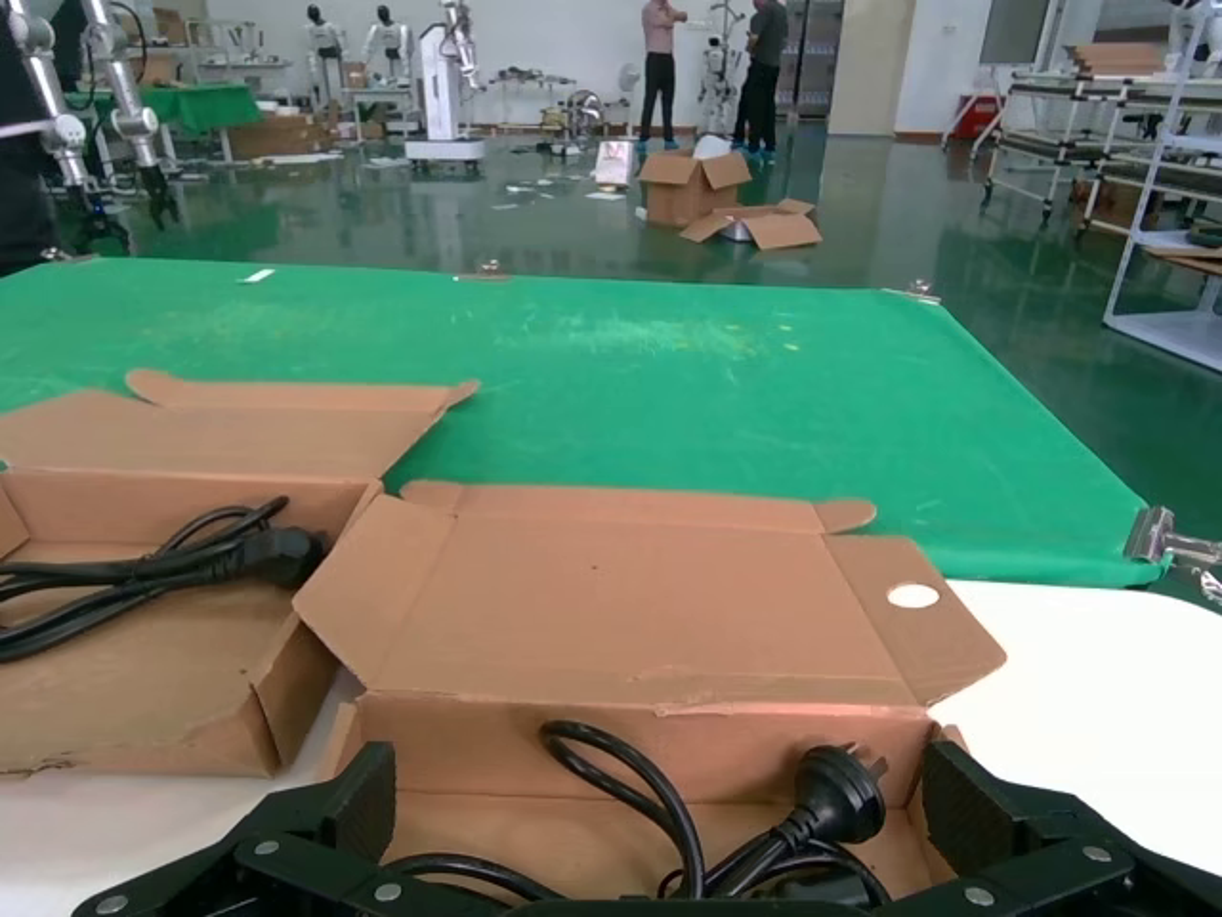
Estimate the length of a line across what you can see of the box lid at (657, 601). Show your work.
Physical span ≈ 31.2 cm
Edges: (307, 585), (970, 616)
Span in pixels = √((970 − 307)² + (616 − 585)²) = 664 px
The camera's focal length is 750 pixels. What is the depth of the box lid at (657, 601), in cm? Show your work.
Depth = focal length × physical span / span in pixels = 750 × 31.2 / 664 = 35.2 cm
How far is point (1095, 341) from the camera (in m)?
2.673
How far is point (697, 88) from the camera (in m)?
6.586
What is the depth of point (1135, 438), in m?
2.066
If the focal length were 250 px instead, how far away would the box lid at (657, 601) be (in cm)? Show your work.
Depth = focal length × physical span / span in pixels = 250 × 31.2 / 664 = 11.7 cm
